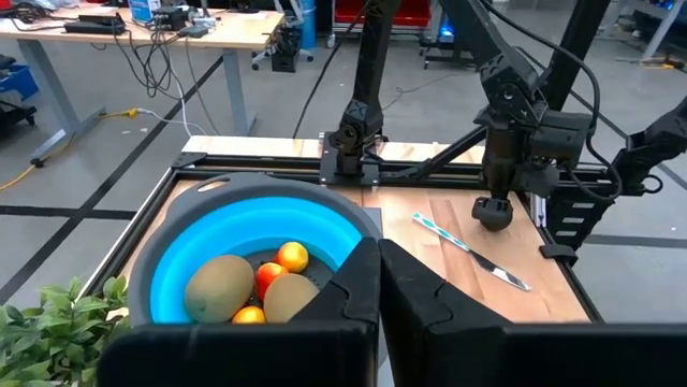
Which is farther away in this picture, the olive-brown ovals at (219,287) or the knife at (468,249)? Answer in a sentence. In this photo, of the olive-brown ovals at (219,287) and the knife at (468,249), the more distant one is the knife.
How far do you reckon the olive-brown ovals at (219,287) is from the knife at (468,249) (m)? Answer in a sentence. The Euclidean distance from the olive-brown ovals at (219,287) to the knife at (468,249) measures 0.46 metres.
Can you tell how far point (114,118) is from the camera (m)? Answer in a sentence. The estimated depth of point (114,118) from the camera is 2.73 metres.
What is the distance between the camera and point (208,166) (m)? Answer in a sentence. From where the picture was taken, point (208,166) is about 0.77 metres away.
Depth of point (404,17) minus depth of point (663,249) (m)? Answer in a sentence. Subtracting the depth of point (663,249) from that of point (404,17) gives 2.55 metres.
